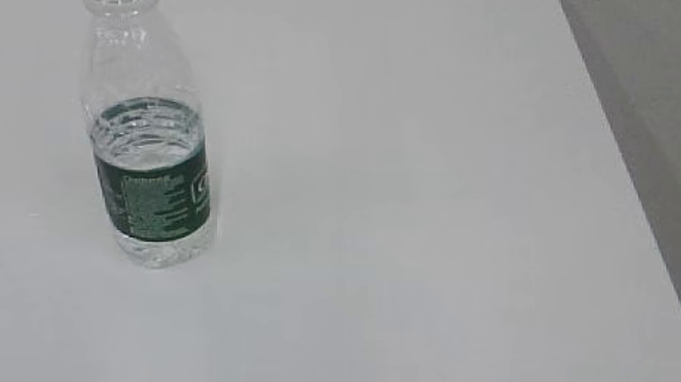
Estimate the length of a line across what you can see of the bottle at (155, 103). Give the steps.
Real size ~ 5.4 cm
Endpoints: (86, 119), (196, 94)
Apparent size = sqrt((196 - 86)**2 + (119 - 94)**2) = 113 px
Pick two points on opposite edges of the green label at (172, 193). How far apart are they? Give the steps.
Real size ~ 5.6 cm
Endpoints: (105, 202), (209, 189)
Apparent size = sqrt((209 - 105)**2 + (202 - 189)**2) = 105 px
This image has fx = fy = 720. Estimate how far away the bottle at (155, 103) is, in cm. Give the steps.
Depth = focal length * real size / apparent size = 720 * 5.4 / 113 = 34.4 cm
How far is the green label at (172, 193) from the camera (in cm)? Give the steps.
Depth = focal length * real size / apparent size = 720 * 5.6 / 105 = 38.4 cm
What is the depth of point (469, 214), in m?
0.459
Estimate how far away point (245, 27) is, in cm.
57.5
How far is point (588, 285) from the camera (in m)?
0.426
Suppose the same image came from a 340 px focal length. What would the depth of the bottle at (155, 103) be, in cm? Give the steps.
Depth = focal length * real size / apparent size = 340 * 5.4 / 113 = 16.2 cm
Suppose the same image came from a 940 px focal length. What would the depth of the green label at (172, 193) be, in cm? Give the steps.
Depth = focal length * real size / apparent size = 940 * 5.6 / 105 = 50.1 cm
